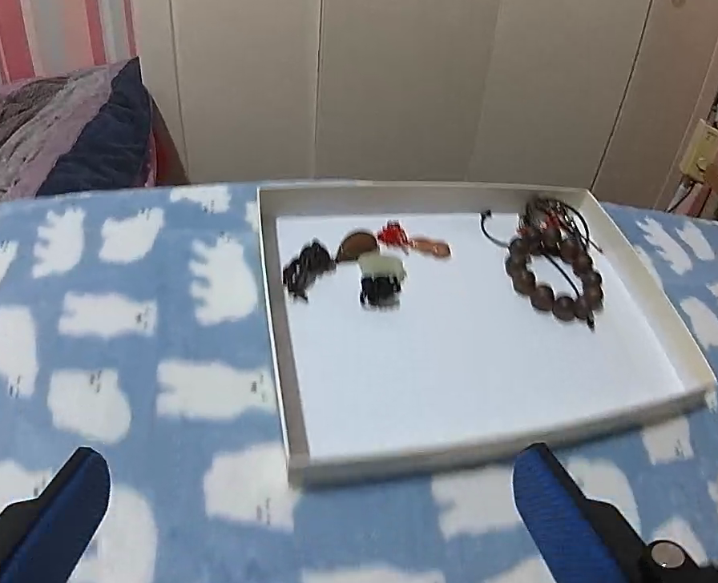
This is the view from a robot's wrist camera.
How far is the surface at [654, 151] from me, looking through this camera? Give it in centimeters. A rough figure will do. The depth is 126 cm.
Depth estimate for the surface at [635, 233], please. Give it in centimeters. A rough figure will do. That's 49 cm.
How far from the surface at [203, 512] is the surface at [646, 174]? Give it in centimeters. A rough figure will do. Around 153 cm.
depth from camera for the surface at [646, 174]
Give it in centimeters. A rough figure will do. I'd say 132 cm.
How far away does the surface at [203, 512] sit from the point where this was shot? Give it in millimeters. Depth: 242 mm.
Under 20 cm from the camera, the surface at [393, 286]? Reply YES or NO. NO.
